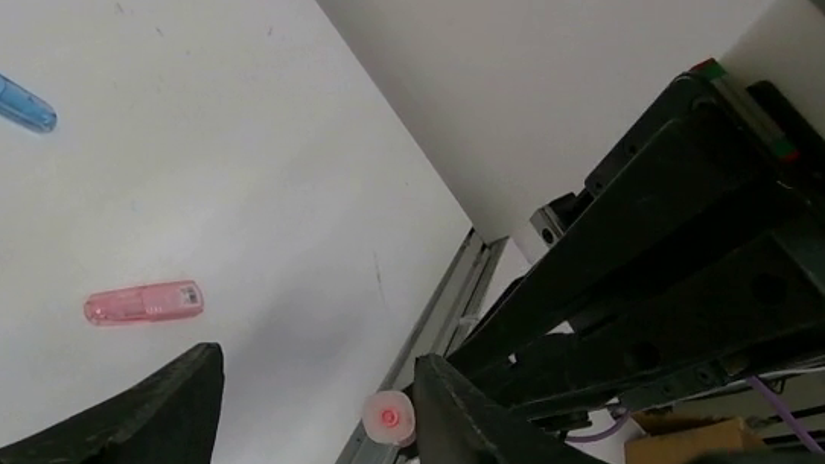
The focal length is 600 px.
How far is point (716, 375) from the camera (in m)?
0.167
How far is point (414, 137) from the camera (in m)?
0.827
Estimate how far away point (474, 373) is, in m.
0.179
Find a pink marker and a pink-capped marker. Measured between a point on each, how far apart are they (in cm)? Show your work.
Pink marker: at (174, 300), depth ≈ 42.5 cm
Pink-capped marker: at (387, 411), depth ≈ 18.0 cm
Difference across the image ≈ 13.5 cm
Depth difference = 42.5 - 18.0 = 24.5 cm
Distance = √(difference across the image² + depth difference²) = √(13.5² + 24.5²) = 28.0 cm
